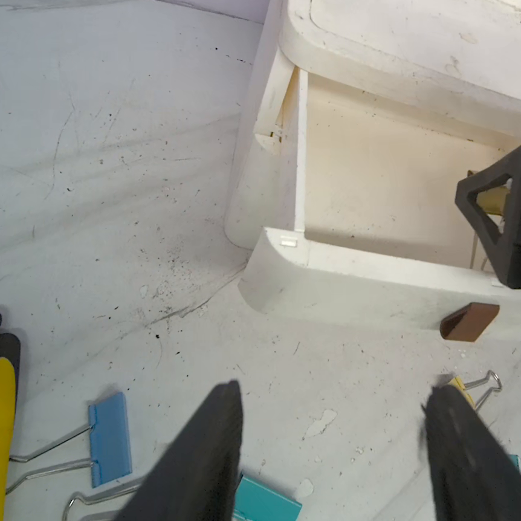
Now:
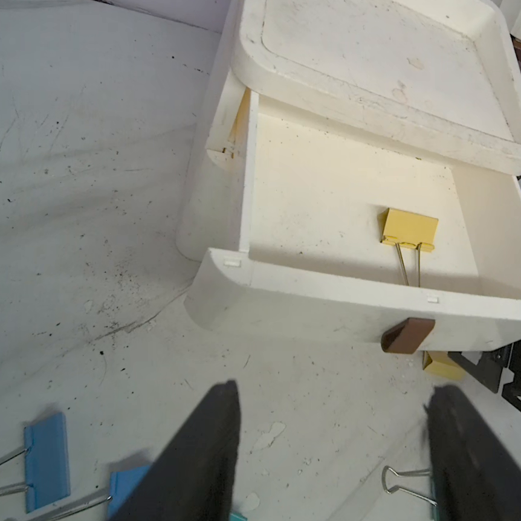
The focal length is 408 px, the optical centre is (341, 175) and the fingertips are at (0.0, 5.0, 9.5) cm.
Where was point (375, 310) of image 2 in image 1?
[436, 294]
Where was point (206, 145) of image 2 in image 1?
[254, 129]
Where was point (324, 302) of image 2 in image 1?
[383, 284]
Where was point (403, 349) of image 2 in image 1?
[464, 336]
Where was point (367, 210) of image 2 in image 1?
[419, 193]
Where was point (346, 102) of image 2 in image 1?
[398, 78]
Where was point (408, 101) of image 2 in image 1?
[462, 76]
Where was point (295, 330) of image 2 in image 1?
[350, 313]
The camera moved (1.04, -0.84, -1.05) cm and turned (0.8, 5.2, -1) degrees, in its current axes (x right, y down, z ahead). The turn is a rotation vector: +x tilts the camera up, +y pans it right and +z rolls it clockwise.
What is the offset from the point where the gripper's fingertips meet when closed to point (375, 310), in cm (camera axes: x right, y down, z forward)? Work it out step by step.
Match in image 1: (436, 294)
Lens distortion: small
With the camera's turn undone = (436, 294) rotated by (-0.8, -5.2, 1) degrees = (396, 299)
Disparity in x = 396 - 375 = 21 px
Pixels from centre = 396 - 341 = 55 px
Depth = (focal length * move right - pixels from centre * move ahead) / disparity = (408 * 1.04 - 55 * (-1.05)) / 21 = (424.32 - (-57.75)) / 21 = 482.07 / 21 = 23.0 cm
Right of the camera ≈ 1.9 cm
Down from the camera ≈ 7.1 cm
From the fingertips = (right, down, depth) - fingertips = (1.9, 7.1, 23.0) - (0.0, 5.0, 9.5) = (1.9, 2.1, 13.5) cm
Is that point where the fingertips would close? no
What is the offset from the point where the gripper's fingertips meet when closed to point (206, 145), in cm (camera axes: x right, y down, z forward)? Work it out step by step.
Match in image 1: (254, 129)
Lens distortion: small, but non-square pixels can throw off triangulation
Estimated depth ≈ 32.7 cm
Right of the camera = (x - centre x) * depth / focal length = (206 - 341) * 32.7 / 408 = -10.8 cm
Down from the camera = (y - centre y) * depth / focal length = (145 - 175) * 32.7 / 408 = -2.4 cm
From the fingertips = (right, down, depth) - fingertips = (-10.8, -2.4, 32.7) - (0.0, 5.0, 9.5) = (-10.8, -7.4, 23.2) cm
Is that point where the fingertips would close? no
